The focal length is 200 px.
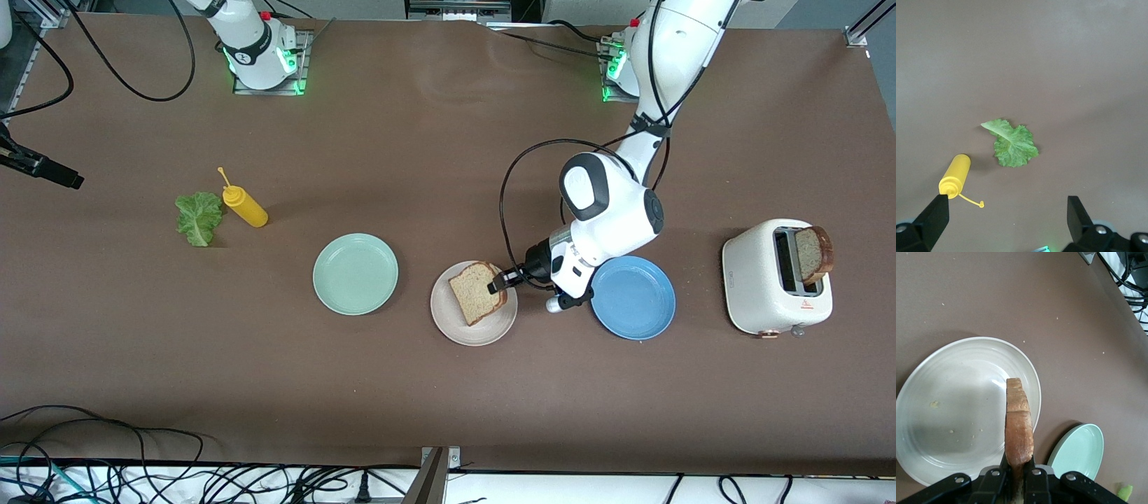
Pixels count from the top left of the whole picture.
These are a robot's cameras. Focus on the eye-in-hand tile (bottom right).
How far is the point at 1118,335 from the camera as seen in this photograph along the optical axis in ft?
1.642

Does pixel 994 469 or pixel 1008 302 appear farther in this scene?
pixel 1008 302

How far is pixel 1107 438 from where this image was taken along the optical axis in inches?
22.52

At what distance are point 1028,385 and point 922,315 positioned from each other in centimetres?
16.8

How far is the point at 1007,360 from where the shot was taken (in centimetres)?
28.7

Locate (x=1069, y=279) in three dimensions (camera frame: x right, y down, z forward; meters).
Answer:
(0.084, -0.173, 0.356)

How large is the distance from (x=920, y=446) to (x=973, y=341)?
14.0 centimetres

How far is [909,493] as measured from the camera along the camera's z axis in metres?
0.252

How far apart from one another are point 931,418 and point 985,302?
6.34 inches

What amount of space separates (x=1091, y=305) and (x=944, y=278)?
0.965ft

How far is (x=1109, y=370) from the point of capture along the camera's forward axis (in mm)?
507

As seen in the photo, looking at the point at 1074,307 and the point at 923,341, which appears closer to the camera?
the point at 923,341

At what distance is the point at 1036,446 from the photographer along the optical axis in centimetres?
38.3

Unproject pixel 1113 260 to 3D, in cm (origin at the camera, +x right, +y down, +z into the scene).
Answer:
(19.5, -25.1, 42.4)

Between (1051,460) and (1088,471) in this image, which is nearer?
(1051,460)

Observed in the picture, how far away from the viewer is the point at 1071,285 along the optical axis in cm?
36.2

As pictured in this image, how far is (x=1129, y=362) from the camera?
22.41 inches
